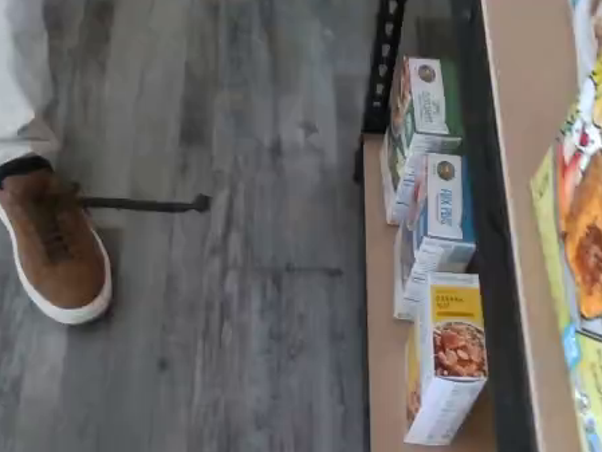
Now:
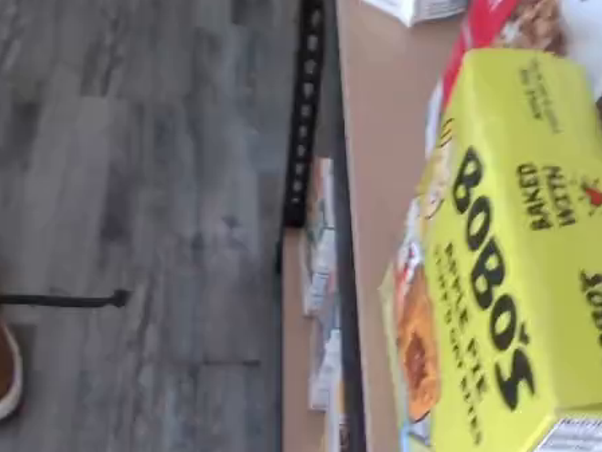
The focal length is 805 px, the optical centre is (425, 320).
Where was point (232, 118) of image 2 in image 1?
[307, 18]
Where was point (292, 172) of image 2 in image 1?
[375, 73]
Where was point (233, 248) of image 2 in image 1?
[312, 155]
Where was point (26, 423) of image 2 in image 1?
[117, 324]
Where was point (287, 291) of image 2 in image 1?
[369, 199]
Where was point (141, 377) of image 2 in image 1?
[226, 283]
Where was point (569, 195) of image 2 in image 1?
out of view
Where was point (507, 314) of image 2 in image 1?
out of view
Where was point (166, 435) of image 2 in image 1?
[253, 340]
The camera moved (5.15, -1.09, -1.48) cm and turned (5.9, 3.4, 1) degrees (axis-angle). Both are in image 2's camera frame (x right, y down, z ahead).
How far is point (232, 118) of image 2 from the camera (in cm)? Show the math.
Match in image 1: (307, 18)
Lens distortion: small
Without the rotation = (307, 18) rotated by (-5.9, -3.4, -1) degrees = (258, 109)
Shift in x = 258 - 232 = 26 px
Pixels from centre = 258 - 425 = -167 px
Depth = (focal length · move right - pixels from centre · move ahead) / shift = (805 · 5.15 - (-167) · (-1.48)) / 26 = (4145.75 - 247.16) / 26 = 3898.59 / 26 = 149.9 cm
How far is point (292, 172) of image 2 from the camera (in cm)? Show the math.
Match in image 1: (375, 73)
Lens distortion: small
Without the rotation = (375, 73) rotated by (-5.9, -3.4, -1) degrees = (325, 161)
Shift in x = 325 - 292 = 33 px
Pixels from centre = 325 - 425 = -100 px
Depth = (focal length · move right - pixels from centre · move ahead) / shift = (805 · 5.15 - (-100) · (-1.48)) / 33 = (4145.75 - 148) / 33 = 3997.75 / 33 = 121.1 cm
